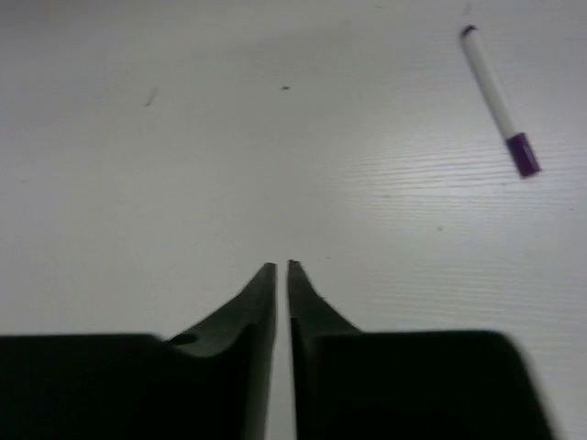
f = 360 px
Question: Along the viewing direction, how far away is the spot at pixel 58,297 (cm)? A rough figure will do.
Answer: 35

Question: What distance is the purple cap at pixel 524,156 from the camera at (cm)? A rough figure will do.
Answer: 26

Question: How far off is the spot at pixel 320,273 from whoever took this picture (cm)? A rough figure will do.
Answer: 29

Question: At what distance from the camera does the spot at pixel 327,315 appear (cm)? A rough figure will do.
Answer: 9

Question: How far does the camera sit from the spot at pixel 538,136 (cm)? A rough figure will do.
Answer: 26

